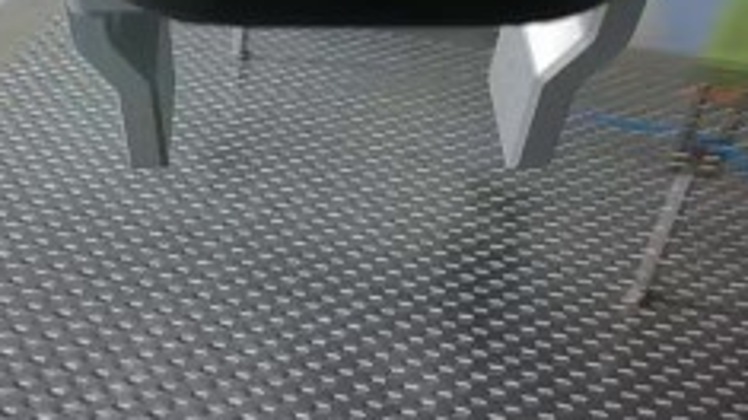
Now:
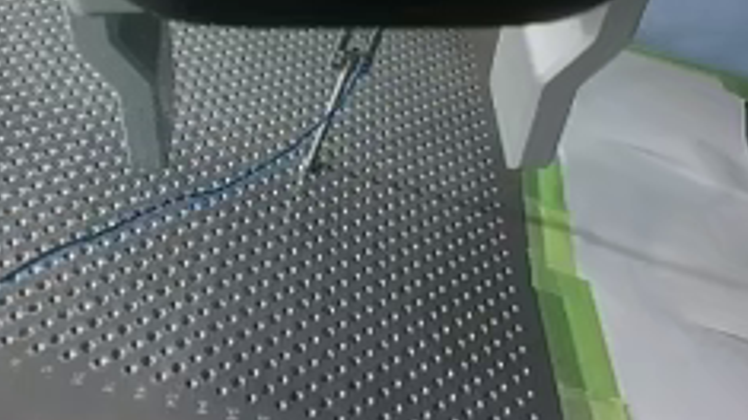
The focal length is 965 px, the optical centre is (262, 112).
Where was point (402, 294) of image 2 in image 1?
out of view
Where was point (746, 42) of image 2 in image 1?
out of view
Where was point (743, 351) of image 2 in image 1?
out of view
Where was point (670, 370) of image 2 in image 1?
out of view
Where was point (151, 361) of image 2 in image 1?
out of view
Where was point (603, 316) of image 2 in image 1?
out of view
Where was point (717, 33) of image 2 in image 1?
out of view
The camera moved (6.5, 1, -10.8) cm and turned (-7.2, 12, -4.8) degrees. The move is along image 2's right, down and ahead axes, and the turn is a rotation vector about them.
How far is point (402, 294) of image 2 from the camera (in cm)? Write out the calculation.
In image 1: out of view, so can't triangulate
Estimated depth: about 73.5 cm
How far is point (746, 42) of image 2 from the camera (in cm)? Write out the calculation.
In image 1: out of view, so can't triangulate
Estimated depth: about 126.3 cm
